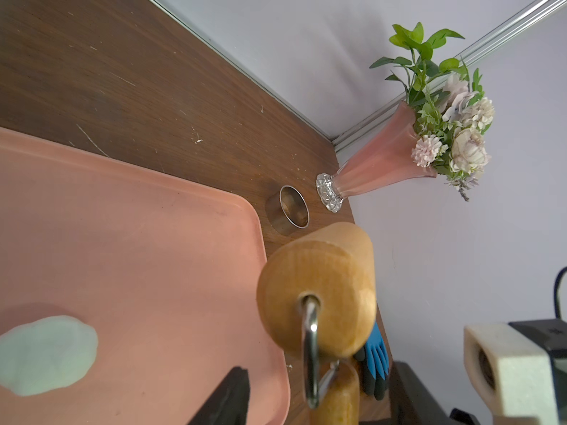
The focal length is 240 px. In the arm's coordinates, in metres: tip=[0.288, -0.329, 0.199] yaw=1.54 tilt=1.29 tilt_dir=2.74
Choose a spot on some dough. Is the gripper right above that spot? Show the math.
Dough: at (42, 355)
Spot straight below the gripper: (124, 389)
Error right in the picture ≈ -0.057 m
Error up in the picture ≈ 0.013 m
Picture right, in the arm's axes = (cos(yaw), sin(yaw)) = (cos(1.54), sin(1.54)) = (0.031, 1.000)
Picture up, in the arm's axes = (-sin(yaw), cos(yaw)) = (-1.000, 0.031)
Move = error right × picture right + error up × picture up = -0.057 × (0.031, 1.000) + 0.013 × (-1.000, 0.031) = (-0.015, -0.057) m
Goal = tip + move = (0.288, -0.329) + (-0.015, -0.057) = (0.273, -0.386) m
Distance to move = √((-0.015)² + (-0.057)²) = 0.059 m
Lined up (within 0.02 m)? 0.059 ≥ 0.02, so no
